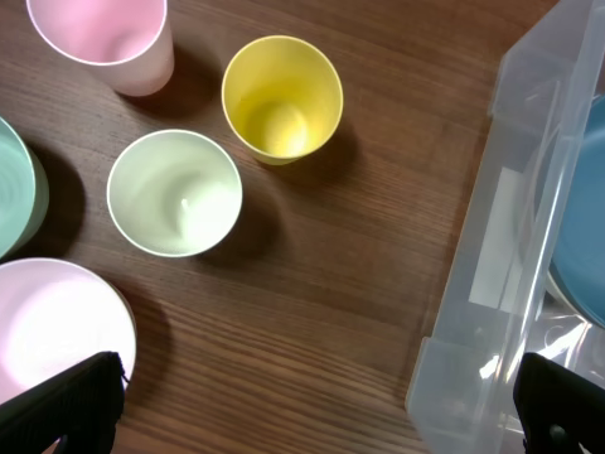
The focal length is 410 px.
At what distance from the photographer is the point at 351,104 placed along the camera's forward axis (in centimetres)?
34.7

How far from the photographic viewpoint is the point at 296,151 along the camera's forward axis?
0.339 metres

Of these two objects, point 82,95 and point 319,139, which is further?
point 82,95

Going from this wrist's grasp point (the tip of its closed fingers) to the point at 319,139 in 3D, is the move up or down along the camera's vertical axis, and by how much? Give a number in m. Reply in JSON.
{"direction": "up", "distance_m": 0.098}

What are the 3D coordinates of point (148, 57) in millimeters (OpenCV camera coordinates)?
(-96, -106, 259)

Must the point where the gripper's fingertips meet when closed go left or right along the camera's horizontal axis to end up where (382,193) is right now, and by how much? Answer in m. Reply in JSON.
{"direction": "right", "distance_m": 0.065}

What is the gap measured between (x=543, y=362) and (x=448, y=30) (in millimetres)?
353

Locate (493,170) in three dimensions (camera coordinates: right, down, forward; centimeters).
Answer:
(16.3, -4.8, 34.0)

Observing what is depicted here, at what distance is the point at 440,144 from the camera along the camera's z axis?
0.355m

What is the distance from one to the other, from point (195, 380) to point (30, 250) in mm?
159

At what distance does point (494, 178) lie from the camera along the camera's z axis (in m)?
0.335

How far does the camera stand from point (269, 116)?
1.109ft

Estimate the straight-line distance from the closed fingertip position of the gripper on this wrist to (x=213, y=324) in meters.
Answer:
0.248

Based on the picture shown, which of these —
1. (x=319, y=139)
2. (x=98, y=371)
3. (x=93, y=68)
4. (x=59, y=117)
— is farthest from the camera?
(x=59, y=117)

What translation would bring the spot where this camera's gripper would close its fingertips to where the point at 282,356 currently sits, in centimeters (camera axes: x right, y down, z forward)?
(-1.9, 7.1, 23.8)

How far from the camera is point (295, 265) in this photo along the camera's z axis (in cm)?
33.7

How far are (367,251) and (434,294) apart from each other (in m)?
0.070

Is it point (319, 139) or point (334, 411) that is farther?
point (334, 411)

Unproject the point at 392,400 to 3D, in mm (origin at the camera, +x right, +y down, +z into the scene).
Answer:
(76, 146, 341)

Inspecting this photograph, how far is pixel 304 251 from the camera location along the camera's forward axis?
338 mm

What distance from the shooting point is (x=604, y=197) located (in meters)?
0.343

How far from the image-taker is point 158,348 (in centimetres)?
32.3

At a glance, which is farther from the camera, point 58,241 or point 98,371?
point 58,241

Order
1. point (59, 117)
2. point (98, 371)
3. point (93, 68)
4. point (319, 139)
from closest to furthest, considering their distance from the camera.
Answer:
point (98, 371), point (93, 68), point (319, 139), point (59, 117)

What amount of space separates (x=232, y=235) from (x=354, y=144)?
12.7 centimetres

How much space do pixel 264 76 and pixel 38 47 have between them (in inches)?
7.07

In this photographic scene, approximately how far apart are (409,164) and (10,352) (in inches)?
13.52
